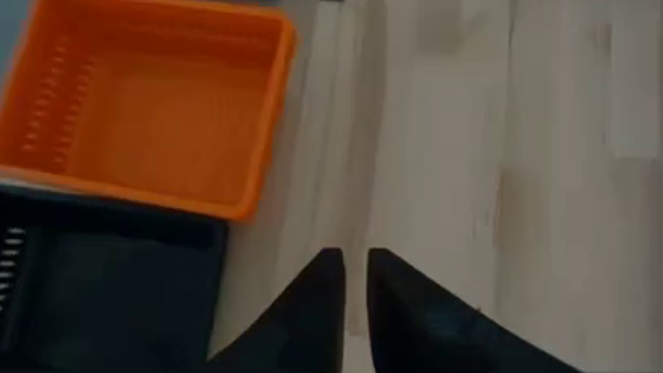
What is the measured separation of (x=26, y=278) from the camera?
33.4 centimetres

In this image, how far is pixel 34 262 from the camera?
337 millimetres

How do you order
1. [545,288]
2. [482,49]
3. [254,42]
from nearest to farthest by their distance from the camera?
1. [254,42]
2. [545,288]
3. [482,49]

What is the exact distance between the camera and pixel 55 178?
27.2cm

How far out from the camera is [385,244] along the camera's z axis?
465mm

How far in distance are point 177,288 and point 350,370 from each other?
19.3 centimetres

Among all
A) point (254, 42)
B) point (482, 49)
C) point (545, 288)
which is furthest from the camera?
point (482, 49)

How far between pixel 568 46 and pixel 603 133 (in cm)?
9.0

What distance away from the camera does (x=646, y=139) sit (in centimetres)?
47.3

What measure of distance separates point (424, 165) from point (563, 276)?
0.496ft

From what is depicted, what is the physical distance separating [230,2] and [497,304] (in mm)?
322

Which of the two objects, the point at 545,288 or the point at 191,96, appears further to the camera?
the point at 545,288

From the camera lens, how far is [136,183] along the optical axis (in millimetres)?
316

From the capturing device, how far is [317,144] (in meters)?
0.490

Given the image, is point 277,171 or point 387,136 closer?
point 277,171

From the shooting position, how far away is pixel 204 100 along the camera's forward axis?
0.328 metres

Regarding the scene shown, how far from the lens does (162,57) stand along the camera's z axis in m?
0.333

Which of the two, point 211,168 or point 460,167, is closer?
point 211,168

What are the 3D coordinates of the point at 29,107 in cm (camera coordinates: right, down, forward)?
(-17.3, -4.5, 29.3)

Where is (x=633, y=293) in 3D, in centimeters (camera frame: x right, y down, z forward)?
(25.2, 8.9, 44.3)

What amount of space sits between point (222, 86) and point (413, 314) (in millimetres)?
278

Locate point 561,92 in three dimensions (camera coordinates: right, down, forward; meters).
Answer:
(0.212, -0.086, 0.488)

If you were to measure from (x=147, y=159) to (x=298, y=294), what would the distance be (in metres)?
0.264
